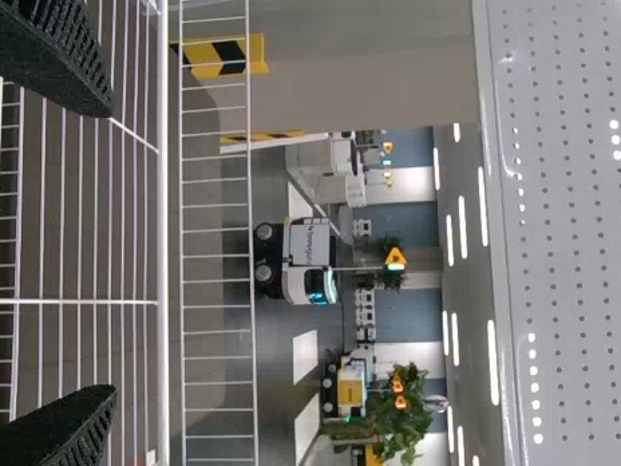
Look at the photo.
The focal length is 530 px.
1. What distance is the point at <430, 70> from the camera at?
Around 178.4 centimeters.
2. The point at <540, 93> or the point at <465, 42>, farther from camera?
Looks like the point at <465, 42>.
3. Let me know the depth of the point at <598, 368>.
Depth: 49.6 centimeters.
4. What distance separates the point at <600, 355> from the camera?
Maybe 49.7 centimeters.
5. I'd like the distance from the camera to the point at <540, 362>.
Roughly 50.2 centimeters.
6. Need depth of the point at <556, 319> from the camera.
Close to 50.6 centimeters.
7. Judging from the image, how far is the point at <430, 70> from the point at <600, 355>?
They're about 145.6 centimeters apart.
